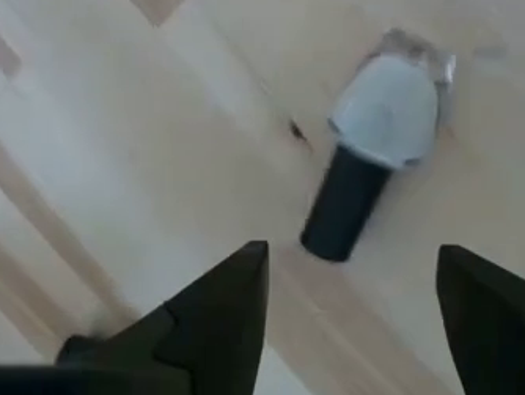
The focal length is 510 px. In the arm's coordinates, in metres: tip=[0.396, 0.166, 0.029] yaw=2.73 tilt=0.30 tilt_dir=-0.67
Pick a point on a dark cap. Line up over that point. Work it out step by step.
Dark cap: pixel (346, 205)
Going straight down, the gripper lands at: (374, 219)
Gap right in the image: about -0.007 m
Gap up in the image: about 0.003 m
Image right, in the arm's axes = (cos(yaw), sin(yaw)) = (cos(2.73), sin(2.73)) = (-0.916, 0.400)
Image up, in the arm's axes = (-sin(yaw), cos(yaw)) = (-0.400, -0.916)
Move = gap right * image right + gap up * image up = -0.007 * (-0.916, 0.400) + 0.003 * (-0.400, -0.916) = (0.005, -0.006) m
Target = tip + move = (0.396, 0.166) + (0.005, -0.006) = (0.401, 0.160) m
Distance to move = sqrt(0.005^2 + (-0.006)^2) = 0.008 m
Lined up already (within 0.02 m)? 0.008 < 0.02, so yes
